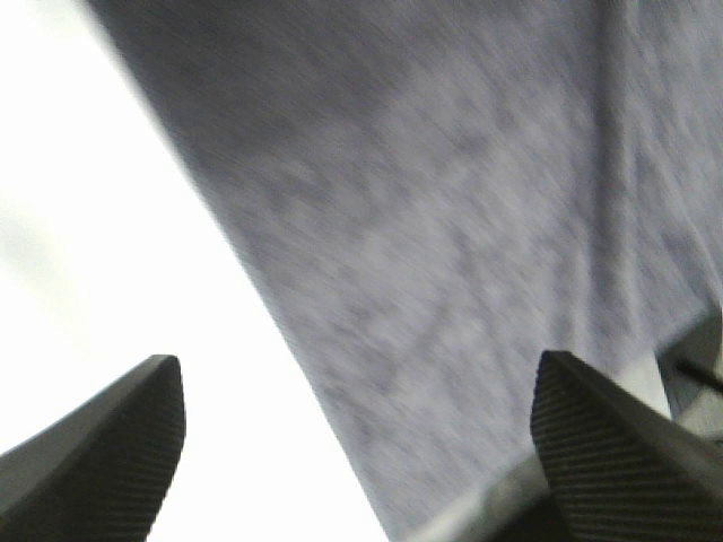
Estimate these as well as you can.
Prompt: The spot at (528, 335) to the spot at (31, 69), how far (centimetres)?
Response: roughly 25.2 cm

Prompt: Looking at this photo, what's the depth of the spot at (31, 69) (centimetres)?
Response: Roughly 18.7 cm from the viewpoint.

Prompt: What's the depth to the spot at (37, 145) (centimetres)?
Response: About 19.4 cm.

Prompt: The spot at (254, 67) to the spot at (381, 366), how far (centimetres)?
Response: Roughly 14.6 cm.

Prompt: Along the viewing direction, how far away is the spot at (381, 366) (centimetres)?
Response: Maybe 26.7 cm.

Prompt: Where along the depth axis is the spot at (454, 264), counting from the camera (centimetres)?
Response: The spot at (454, 264) sits about 26.9 cm away.

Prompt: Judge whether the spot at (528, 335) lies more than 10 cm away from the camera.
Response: yes

